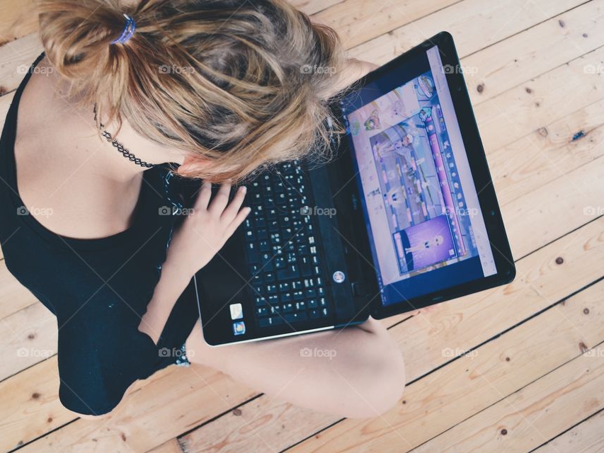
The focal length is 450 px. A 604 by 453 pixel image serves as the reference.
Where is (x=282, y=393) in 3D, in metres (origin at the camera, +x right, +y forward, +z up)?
(-0.04, 1.01, -0.38)

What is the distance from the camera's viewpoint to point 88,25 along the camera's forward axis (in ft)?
1.75

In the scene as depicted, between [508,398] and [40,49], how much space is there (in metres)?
1.64

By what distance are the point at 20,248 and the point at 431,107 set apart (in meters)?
0.71

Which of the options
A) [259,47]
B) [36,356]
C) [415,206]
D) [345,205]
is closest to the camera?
[259,47]

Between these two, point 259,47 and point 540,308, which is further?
point 540,308

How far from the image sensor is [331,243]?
87 centimetres

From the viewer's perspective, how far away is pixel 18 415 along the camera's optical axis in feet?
3.84

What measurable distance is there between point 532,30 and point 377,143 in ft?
2.76

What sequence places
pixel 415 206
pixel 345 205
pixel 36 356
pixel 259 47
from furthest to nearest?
1. pixel 36 356
2. pixel 345 205
3. pixel 415 206
4. pixel 259 47

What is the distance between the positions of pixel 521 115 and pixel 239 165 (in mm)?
969

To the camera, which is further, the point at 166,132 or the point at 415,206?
the point at 415,206

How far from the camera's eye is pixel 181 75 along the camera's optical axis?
0.53m

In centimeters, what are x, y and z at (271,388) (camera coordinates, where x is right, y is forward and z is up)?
(-7, 101, -37)

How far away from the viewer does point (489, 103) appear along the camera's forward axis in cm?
128

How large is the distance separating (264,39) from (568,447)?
1.33 meters

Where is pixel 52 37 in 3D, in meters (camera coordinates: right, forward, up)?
(-0.31, 0.56, 0.24)

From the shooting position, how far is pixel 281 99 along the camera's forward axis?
1.98ft

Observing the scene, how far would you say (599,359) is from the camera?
124 centimetres

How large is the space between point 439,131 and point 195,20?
389 mm

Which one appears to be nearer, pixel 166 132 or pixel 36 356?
pixel 166 132

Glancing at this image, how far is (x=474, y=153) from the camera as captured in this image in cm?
64

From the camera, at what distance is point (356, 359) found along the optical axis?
99cm
